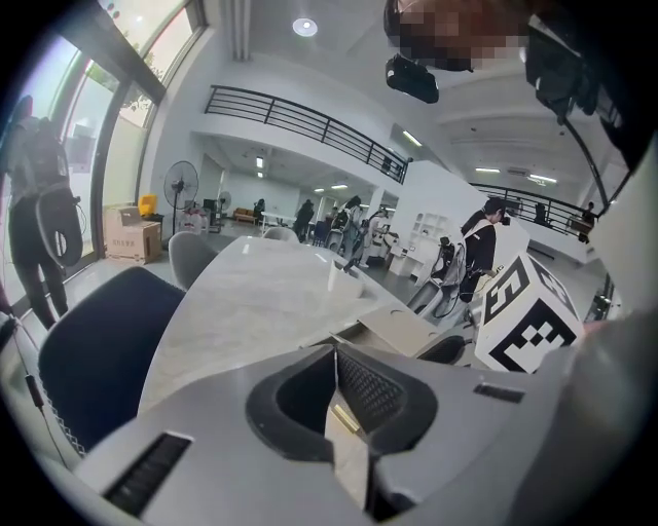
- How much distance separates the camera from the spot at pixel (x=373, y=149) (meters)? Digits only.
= 3.972
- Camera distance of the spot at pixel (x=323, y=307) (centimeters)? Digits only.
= 40.2
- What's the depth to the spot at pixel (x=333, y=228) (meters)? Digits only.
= 2.848
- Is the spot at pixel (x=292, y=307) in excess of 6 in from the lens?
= Yes.
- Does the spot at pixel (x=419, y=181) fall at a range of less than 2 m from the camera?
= No.
